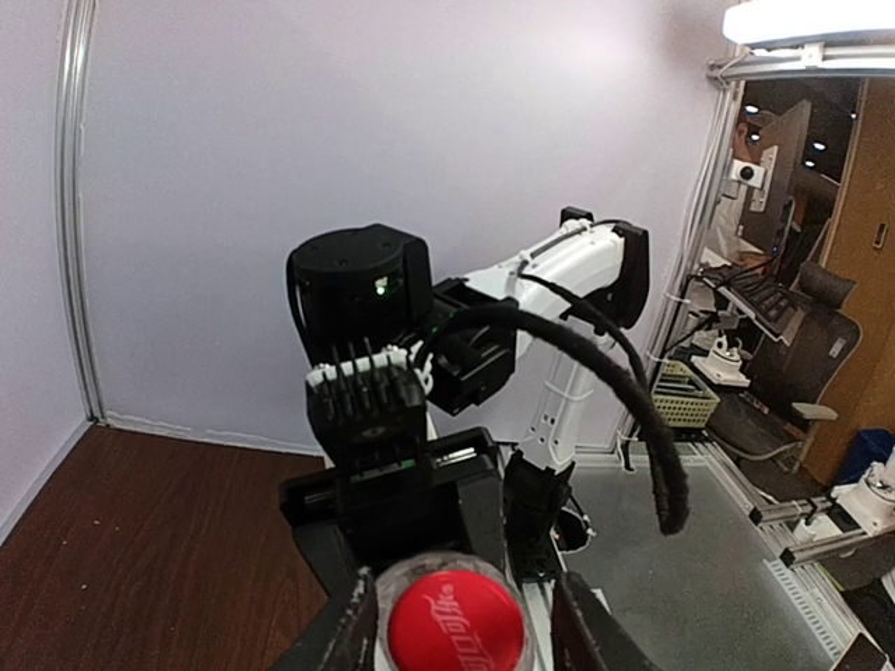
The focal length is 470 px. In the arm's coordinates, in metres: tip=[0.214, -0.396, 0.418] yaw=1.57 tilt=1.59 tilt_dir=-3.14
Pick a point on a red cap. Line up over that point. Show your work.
Red cap: at (455, 621)
Where the gripper would land: (465, 593)
Offset right in the picture ≈ -0.002 m
Offset up in the picture ≈ -0.006 m
Picture right, in the arm's axes = (cos(yaw), sin(yaw)) = (cos(1.57), sin(1.57)) = (0.001, 1.000)
Picture up, in the arm's axes = (-sin(yaw), cos(yaw)) = (-1.000, 0.001)
Move = offset right · picture right + offset up · picture up = -0.002 · (0.001, 1.000) + (-0.006) · (-1.000, 0.001) = (0.006, -0.002) m
Goal = tip + move = (0.214, -0.396) + (0.006, -0.002) = (0.220, -0.398) m
Length of the move = √(0.006² + (-0.002)²) = 0.006 m
Lined up to begin with (within 0.02 m)? 0.006 < 0.02, so yes
